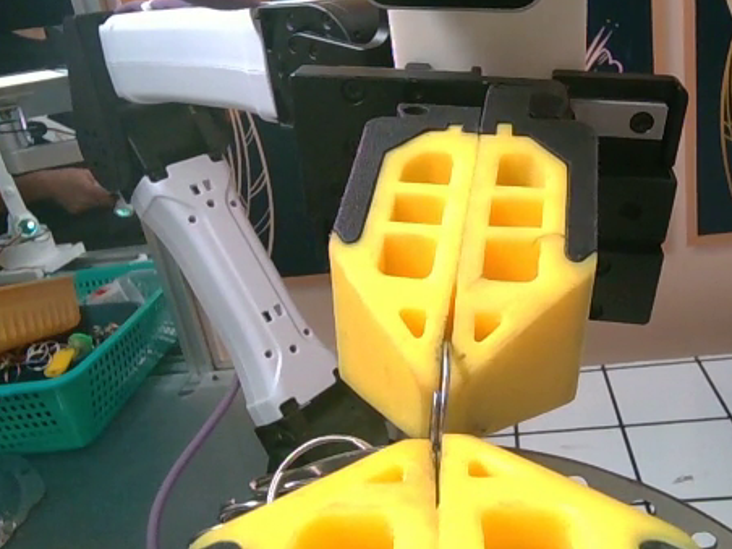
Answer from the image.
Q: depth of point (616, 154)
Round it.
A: roughly 7 inches
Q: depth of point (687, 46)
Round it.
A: roughly 24 inches
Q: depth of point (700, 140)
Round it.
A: roughly 26 inches
